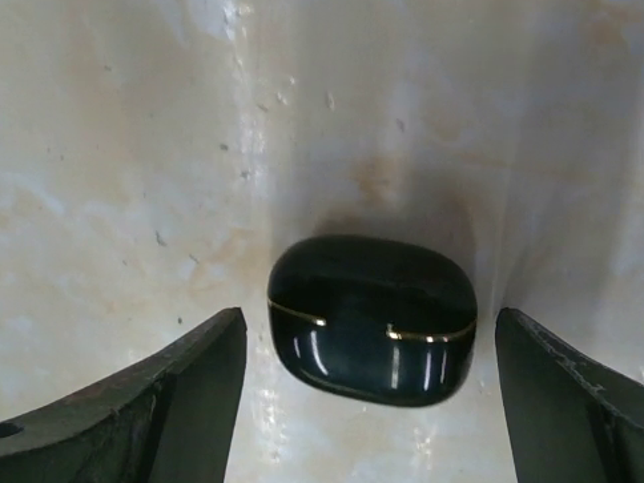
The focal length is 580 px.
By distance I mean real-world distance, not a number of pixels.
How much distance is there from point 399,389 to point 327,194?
52 mm

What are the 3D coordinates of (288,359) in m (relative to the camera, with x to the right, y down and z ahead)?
(-0.008, 0.030, 0.148)

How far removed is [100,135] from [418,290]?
0.099m

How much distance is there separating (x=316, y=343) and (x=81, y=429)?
69 millimetres

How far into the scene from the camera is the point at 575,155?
0.399 ft

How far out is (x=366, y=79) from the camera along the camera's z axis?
0.430 feet

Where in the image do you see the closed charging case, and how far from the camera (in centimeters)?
(371, 320), 13.4 centimeters

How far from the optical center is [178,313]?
0.624 ft

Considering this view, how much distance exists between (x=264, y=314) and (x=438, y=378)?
0.062 meters

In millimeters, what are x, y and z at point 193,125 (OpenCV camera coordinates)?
(-33, -30, 154)

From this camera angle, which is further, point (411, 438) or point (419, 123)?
point (411, 438)

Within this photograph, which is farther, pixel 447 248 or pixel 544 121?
pixel 447 248

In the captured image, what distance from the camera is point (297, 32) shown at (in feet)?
0.433

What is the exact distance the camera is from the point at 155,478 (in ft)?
0.296

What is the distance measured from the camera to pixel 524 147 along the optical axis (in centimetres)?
12.5

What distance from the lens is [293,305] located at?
0.141m

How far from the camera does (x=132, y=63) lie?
5.97 inches

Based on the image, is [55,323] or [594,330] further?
[55,323]
